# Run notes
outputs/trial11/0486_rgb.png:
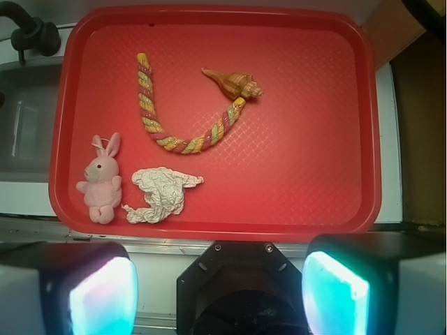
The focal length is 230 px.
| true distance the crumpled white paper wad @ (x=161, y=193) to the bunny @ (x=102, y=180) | 2.8 in |
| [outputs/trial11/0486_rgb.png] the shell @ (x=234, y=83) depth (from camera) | 10.8 in |
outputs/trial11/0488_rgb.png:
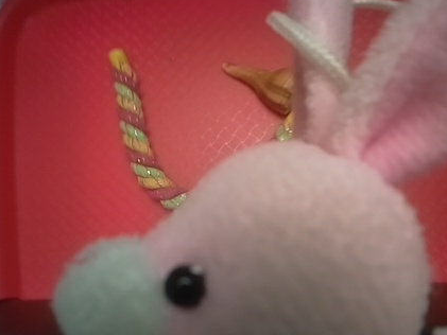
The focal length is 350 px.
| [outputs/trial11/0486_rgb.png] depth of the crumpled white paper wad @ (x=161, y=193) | 10.1 in |
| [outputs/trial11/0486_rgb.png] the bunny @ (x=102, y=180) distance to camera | 10.3 in |
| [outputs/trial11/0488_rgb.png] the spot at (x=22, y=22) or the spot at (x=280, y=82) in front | The spot at (x=280, y=82) |
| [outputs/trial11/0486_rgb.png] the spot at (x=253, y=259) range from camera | 10.2 in |
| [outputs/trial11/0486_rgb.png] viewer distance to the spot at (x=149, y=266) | 11.3 in |
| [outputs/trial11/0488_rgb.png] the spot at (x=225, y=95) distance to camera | 10.7 in |
